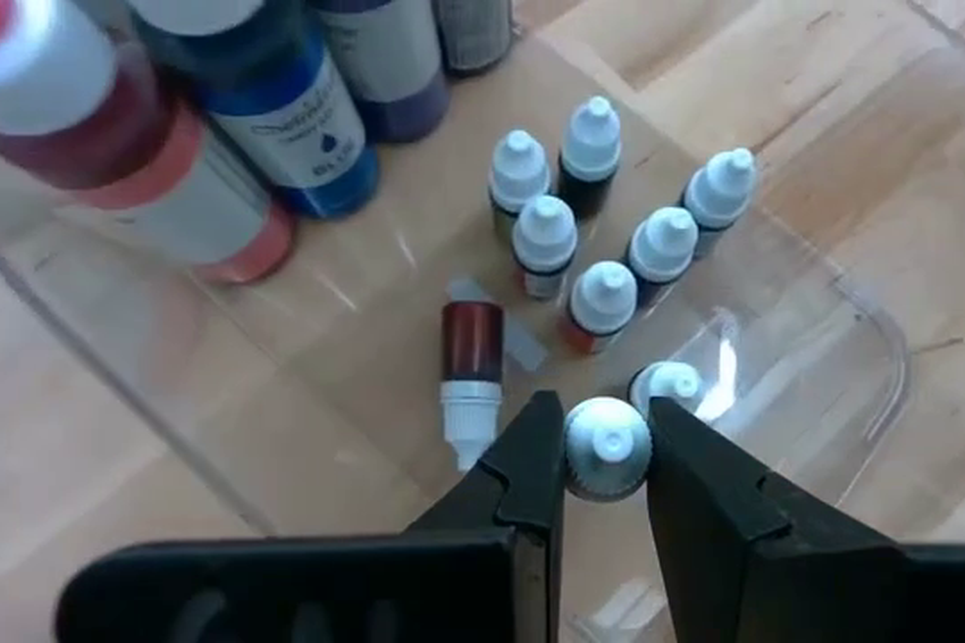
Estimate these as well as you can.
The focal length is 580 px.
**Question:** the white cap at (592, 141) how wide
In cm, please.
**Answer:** The white cap at (592, 141): about 1.6 cm.

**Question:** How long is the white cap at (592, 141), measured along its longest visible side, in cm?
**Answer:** About 2.3 cm.

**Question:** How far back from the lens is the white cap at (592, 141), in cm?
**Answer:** That's 16.1 cm.

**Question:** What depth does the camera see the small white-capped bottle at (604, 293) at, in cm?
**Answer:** 14.9 cm, roughly.

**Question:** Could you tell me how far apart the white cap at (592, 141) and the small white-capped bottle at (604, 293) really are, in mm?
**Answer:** About 45 mm apart.

